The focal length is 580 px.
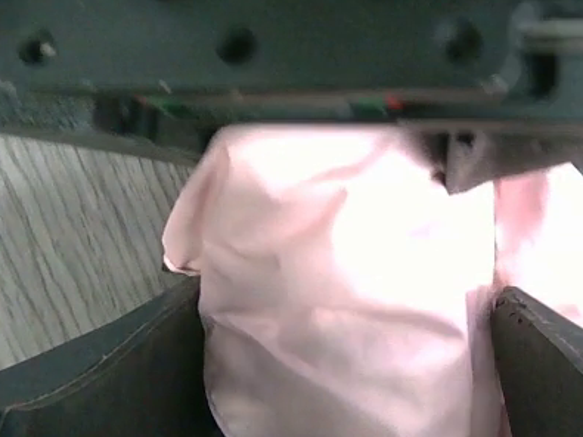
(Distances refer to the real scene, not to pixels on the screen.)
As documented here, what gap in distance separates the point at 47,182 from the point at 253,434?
0.249 feet

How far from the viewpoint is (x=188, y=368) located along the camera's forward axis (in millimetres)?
135

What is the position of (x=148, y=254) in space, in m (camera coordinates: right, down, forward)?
(-0.036, 0.009, 0.152)

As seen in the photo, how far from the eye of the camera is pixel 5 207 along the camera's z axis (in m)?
0.140

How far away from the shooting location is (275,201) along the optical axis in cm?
10.3

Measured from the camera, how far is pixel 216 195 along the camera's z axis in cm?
10.8

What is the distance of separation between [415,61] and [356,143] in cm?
5.5

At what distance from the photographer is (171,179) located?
155 millimetres

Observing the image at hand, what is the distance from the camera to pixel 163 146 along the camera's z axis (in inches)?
3.62

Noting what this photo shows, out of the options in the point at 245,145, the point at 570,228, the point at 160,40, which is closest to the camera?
the point at 160,40

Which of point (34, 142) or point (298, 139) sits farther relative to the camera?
point (34, 142)

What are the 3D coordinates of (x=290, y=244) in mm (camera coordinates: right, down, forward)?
(0, 5, 106)

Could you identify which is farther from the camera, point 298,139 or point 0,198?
point 0,198

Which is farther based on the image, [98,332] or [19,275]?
[19,275]

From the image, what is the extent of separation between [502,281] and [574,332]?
2.8 centimetres

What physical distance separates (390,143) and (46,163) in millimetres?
84

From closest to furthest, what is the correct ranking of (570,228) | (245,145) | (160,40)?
(160,40)
(245,145)
(570,228)

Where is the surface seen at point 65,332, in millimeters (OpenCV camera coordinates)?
(-53, 27, 144)

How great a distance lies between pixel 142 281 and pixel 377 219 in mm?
71

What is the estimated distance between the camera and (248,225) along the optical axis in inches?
4.23

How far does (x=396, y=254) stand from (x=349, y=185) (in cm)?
1.7

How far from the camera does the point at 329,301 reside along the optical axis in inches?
4.22

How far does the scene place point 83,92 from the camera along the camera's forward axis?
2.32 inches
